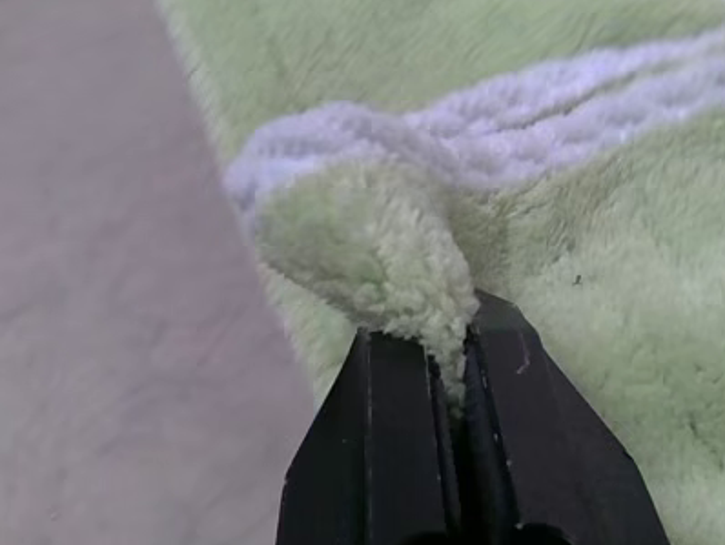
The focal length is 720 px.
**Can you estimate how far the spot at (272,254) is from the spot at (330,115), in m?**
0.018 m

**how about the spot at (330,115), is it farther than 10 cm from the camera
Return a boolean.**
false

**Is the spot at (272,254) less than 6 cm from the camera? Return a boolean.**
false

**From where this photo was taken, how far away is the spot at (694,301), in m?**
0.093 m

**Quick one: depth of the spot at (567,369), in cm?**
9.1 cm

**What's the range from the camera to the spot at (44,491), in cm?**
11.7 cm

